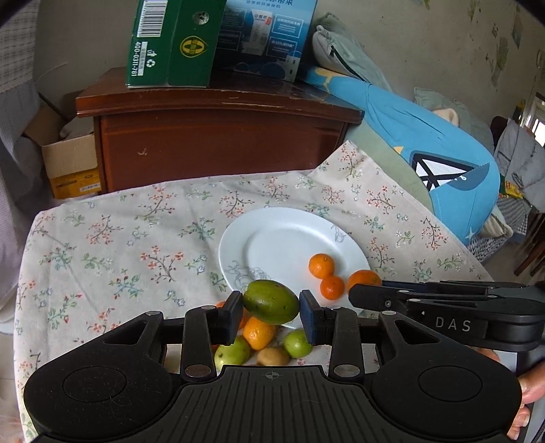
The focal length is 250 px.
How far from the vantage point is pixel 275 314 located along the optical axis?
14.2 cm

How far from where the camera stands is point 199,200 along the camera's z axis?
0.374 meters

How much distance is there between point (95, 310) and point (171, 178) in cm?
24.2

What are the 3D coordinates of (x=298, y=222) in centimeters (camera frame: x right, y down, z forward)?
(3.8, -2.1, 38.7)

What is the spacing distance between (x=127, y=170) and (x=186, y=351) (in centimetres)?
35.4

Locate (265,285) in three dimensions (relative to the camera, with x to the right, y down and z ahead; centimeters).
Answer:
(-0.5, 2.9, 14.8)

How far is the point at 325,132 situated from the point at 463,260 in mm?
342

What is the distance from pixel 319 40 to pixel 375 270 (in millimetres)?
491

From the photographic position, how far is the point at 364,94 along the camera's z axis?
434 mm

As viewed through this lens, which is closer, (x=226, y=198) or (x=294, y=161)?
(x=226, y=198)

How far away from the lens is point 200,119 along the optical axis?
33.4cm

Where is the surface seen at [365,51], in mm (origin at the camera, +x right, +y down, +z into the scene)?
(351, -700, 737)

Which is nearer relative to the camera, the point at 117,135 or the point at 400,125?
the point at 117,135

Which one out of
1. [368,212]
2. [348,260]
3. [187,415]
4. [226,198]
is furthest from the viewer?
[368,212]

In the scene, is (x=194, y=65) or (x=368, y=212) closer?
(x=194, y=65)

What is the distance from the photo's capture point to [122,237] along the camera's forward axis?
11.62 inches

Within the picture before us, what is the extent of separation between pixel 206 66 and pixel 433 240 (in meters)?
0.427

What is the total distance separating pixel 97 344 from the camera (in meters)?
0.062

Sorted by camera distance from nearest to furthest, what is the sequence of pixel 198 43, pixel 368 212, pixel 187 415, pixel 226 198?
pixel 187 415
pixel 198 43
pixel 226 198
pixel 368 212

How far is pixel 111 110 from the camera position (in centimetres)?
25.1

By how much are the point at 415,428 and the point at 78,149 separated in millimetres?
557

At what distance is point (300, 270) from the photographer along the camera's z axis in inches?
12.79

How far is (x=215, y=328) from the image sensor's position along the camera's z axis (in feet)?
0.328
